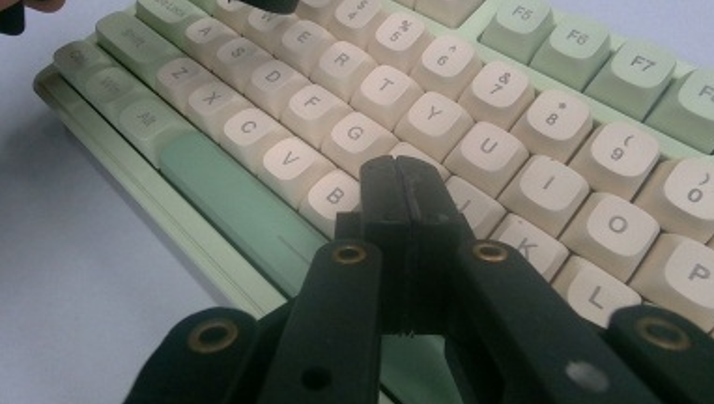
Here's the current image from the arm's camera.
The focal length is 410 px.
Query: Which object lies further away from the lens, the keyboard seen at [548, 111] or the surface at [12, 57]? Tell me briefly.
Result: I think the surface at [12, 57].
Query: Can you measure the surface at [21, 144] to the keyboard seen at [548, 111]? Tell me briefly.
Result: Somewhere around 19.8 centimetres.
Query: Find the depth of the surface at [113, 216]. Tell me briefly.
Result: Approximately 14.8 centimetres.
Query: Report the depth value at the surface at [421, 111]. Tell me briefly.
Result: Roughly 11.9 centimetres from the viewpoint.
